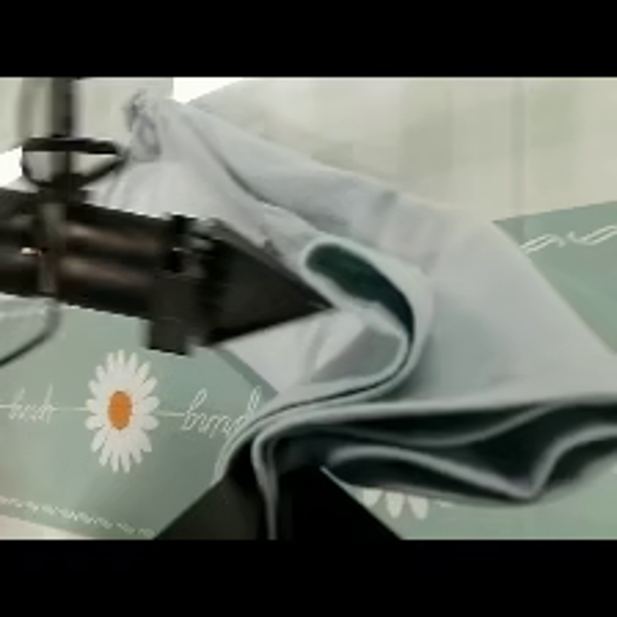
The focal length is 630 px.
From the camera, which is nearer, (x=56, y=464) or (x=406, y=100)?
(x=406, y=100)

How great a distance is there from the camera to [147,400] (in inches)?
24.38

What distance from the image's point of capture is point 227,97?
1.926 feet

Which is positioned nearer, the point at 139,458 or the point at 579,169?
the point at 579,169

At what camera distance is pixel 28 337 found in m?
0.776

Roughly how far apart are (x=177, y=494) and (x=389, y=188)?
0.327m

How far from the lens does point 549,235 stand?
0.389 m

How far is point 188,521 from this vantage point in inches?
5.42

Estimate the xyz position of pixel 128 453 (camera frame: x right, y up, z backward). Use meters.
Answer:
(-0.140, -0.111, -0.632)

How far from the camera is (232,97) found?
0.583 metres

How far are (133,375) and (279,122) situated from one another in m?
0.282

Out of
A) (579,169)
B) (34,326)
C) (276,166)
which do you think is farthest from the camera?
(34,326)

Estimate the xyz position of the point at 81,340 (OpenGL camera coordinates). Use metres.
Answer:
(-0.207, 0.003, -0.702)

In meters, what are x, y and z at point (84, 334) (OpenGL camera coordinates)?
(-0.204, 0.009, -0.699)

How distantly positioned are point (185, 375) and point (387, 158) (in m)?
0.262

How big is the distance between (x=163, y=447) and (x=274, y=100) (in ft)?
1.086

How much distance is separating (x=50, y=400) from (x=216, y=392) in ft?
0.889

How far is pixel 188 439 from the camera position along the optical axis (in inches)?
22.69

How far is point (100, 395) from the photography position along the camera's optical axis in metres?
0.671

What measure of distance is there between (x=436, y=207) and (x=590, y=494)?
209 millimetres

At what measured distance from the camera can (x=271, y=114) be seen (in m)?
0.552

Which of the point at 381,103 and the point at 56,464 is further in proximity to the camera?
the point at 56,464

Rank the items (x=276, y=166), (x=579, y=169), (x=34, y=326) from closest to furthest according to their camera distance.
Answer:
1. (x=579, y=169)
2. (x=276, y=166)
3. (x=34, y=326)
